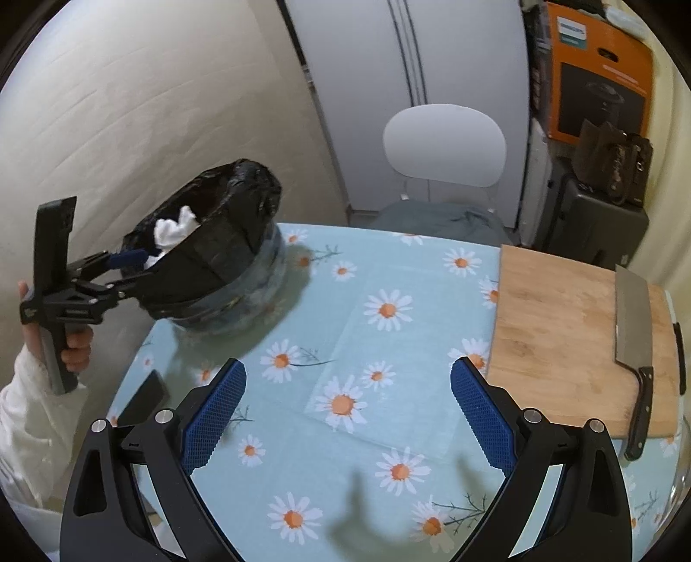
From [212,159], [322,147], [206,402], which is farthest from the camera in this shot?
[322,147]

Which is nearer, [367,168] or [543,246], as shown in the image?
[543,246]

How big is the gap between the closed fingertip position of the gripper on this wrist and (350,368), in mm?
194

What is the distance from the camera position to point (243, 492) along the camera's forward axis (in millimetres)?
236

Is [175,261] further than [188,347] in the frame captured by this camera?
No

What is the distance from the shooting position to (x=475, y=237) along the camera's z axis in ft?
2.420

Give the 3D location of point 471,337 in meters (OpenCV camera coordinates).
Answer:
(0.154, 0.061, 0.294)

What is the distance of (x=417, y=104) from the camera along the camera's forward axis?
37.41 inches

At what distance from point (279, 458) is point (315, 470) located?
0.157ft

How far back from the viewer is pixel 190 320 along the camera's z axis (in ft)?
1.008

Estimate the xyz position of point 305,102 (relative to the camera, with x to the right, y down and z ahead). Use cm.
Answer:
(-17.2, -80.7, 95.4)

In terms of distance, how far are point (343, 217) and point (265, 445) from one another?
3.623 feet

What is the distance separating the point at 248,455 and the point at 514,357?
0.336m

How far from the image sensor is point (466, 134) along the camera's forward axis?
64.5 centimetres

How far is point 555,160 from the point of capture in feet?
2.187

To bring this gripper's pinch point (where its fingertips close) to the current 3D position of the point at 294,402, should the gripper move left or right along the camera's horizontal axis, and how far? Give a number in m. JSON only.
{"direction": "left", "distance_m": 0.062}

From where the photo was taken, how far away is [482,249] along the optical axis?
0.370 m

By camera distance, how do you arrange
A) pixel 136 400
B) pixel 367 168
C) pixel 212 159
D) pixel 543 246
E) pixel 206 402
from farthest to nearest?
pixel 367 168, pixel 543 246, pixel 212 159, pixel 136 400, pixel 206 402

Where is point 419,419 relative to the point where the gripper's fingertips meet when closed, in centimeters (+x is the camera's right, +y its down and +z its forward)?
(8.0, 10.5, 12.5)

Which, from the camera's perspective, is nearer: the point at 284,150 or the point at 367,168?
the point at 284,150

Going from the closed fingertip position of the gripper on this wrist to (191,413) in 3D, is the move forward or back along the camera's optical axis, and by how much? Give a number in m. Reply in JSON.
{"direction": "back", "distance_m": 0.058}

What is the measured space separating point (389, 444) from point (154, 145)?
0.680 m

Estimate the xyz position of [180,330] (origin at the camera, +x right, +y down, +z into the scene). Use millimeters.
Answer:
(-307, 82, 429)

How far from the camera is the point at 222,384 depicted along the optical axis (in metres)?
0.089

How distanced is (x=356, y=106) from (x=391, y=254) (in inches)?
41.18

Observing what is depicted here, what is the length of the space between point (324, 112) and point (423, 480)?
4.748 ft

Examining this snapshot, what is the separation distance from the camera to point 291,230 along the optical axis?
20.31 inches
